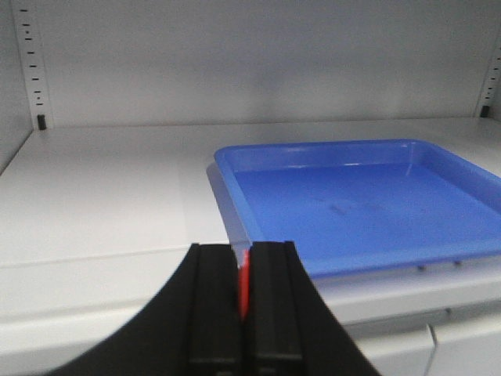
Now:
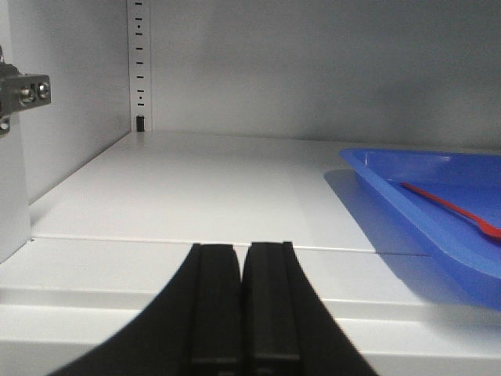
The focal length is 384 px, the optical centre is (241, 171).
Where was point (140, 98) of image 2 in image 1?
[38, 98]
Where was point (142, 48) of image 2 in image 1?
[34, 53]
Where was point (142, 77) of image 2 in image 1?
[38, 79]
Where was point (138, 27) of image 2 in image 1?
[27, 32]
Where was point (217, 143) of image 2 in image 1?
[117, 138]
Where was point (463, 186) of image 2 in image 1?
[306, 168]
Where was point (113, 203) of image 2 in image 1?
[31, 221]
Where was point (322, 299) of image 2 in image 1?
hidden
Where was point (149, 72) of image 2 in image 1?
[43, 74]
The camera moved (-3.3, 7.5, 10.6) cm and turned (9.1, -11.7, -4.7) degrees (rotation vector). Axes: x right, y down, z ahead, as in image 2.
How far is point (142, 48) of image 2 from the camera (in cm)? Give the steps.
In image 1: (34, 53)
Lens distortion: small
Corrected for the turn = (34, 53) rotated by (-9.1, 11.7, 4.7) degrees = (138, 112)
Parallax in y = 112 − 48 = 64 px
Pixels from centre = 112 − 171 = -59 px
Depth = (focal length × move down − pixels from centre × move ahead) / parallax = (384 × 7.5 − (-59) × 10.6) / 64 = (2880 − (-625.4)) / 64 = 3505.4 / 64 = 54.8 cm
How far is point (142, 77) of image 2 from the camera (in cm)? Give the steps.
In image 1: (38, 79)
Lens distortion: small
Corrected for the turn = (38, 79) rotated by (-9.1, 11.7, 4.7) degrees = (138, 135)
Parallax in y = 135 − 77 = 58 px
Pixels from centre = 135 − 171 = -36 px
Depth = (focal length × move down − pixels from centre × move ahead) / parallax = (384 × 7.5 − (-36) × 10.6) / 58 = (2880 − (-381.6)) / 58 = 3261.6 / 58 = 56.2 cm
